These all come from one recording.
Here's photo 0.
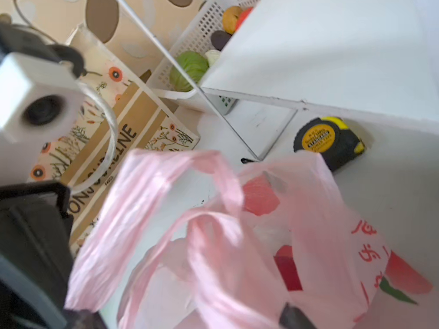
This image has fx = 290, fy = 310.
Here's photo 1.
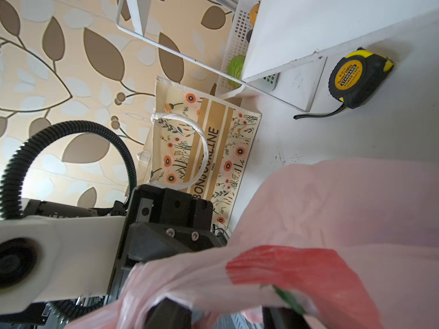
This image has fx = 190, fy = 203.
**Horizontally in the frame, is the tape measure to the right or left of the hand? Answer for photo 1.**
right

